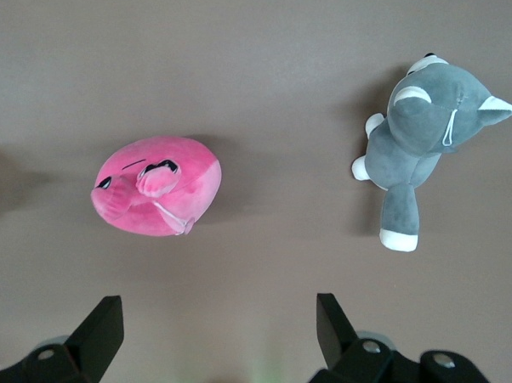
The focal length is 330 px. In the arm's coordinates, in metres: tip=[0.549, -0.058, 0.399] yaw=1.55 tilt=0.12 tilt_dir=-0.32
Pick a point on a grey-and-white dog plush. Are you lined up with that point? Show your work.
Grey-and-white dog plush: at (418, 141)
Where the gripper would land: (241, 160)
Error right in the picture ≈ 0.231 m
Error up in the picture ≈ 0.044 m
Picture right, in the arm's axes = (cos(yaw), sin(yaw)) = (cos(1.55), sin(1.55)) = (0.021, 1.000)
Picture up, in the arm's axes = (-sin(yaw), cos(yaw)) = (-1.000, 0.021)
Move = error right * picture right + error up * picture up = 0.231 * (0.021, 1.000) + 0.044 * (-1.000, 0.021) = (-0.039, 0.232) m
Goal = tip + move = (0.549, -0.058) + (-0.039, 0.232) = (0.510, 0.174) m
Distance to move = sqrt((-0.039)^2 + 0.232^2) = 0.235 m
Lined up (within 0.02 m)? 0.235 >= 0.02, so no
